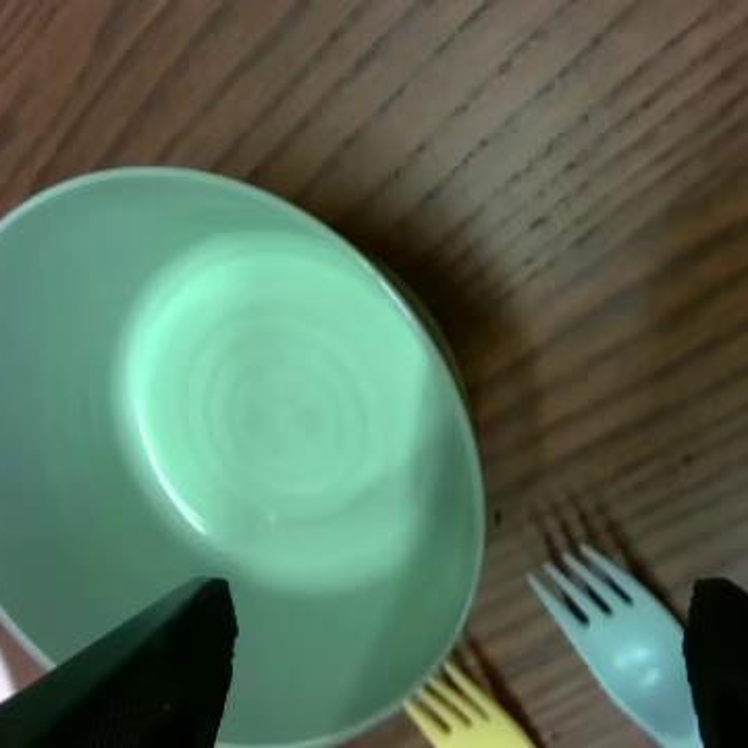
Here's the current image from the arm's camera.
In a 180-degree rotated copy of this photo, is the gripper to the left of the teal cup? Yes.
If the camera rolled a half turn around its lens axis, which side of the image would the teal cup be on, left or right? Right.
